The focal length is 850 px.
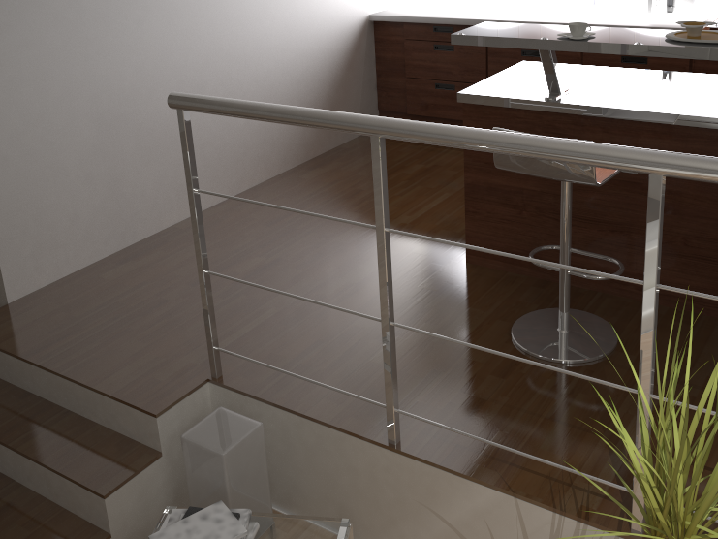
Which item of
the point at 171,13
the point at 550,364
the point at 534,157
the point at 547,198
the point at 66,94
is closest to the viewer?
the point at 534,157

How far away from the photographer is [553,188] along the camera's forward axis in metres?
3.46

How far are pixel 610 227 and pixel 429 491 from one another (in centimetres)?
135

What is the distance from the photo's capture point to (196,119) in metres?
4.45

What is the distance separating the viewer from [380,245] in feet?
8.00

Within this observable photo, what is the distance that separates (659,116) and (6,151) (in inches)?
104

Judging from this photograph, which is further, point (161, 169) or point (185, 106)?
point (161, 169)

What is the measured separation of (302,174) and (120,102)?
4.52ft

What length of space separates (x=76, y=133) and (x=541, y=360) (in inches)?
90.1

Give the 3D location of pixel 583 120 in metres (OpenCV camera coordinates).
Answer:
(0.88, -0.58, 3.27)

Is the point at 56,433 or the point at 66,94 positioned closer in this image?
the point at 56,433

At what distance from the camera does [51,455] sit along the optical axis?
3028 mm

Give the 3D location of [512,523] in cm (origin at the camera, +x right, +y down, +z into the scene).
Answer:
(44, 72, 254)

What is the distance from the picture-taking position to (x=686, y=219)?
3.20 metres

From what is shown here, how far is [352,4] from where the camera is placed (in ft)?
17.7

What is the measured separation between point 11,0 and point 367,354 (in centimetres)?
207

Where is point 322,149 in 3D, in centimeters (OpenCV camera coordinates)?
(-24, -77, 544)

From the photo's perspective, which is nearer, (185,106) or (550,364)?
(185,106)

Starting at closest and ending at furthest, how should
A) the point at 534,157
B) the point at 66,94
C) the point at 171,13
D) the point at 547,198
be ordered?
the point at 534,157 < the point at 547,198 < the point at 66,94 < the point at 171,13

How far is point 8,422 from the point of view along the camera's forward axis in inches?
127

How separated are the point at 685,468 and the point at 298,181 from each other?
12.3 ft

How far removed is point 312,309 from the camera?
11.6 feet

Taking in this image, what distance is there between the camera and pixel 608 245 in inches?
135
